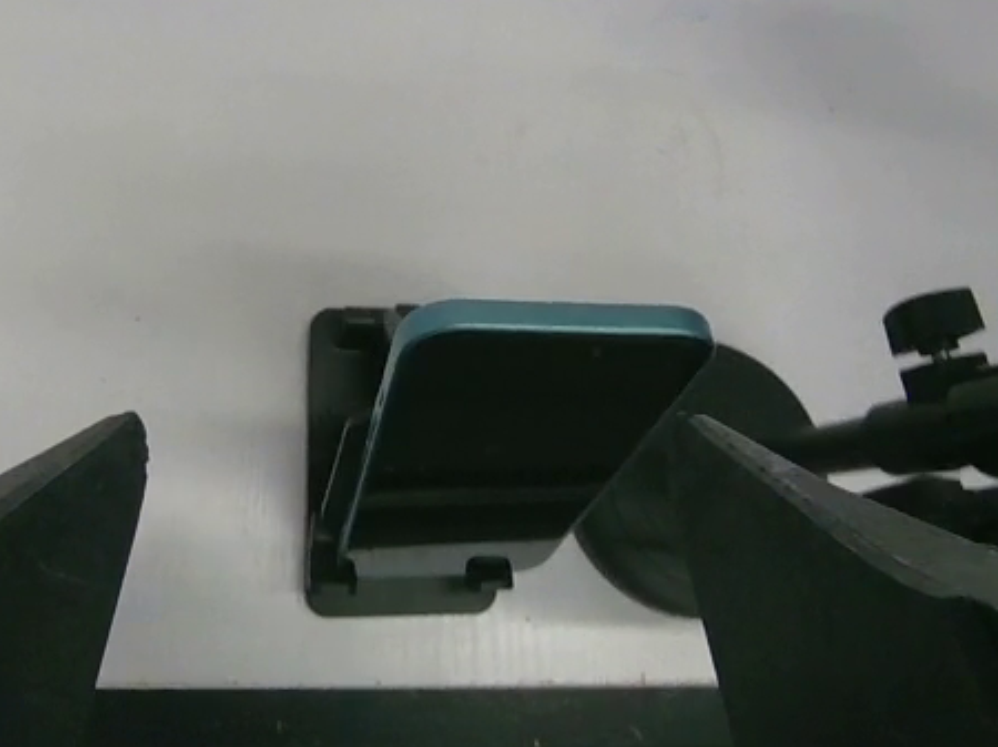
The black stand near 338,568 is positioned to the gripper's left.
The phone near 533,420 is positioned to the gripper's right.
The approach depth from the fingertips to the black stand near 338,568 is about 45 mm.
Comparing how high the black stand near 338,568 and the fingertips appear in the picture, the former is lower.
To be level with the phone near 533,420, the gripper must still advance 39 mm.
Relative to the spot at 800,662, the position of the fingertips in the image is higher.
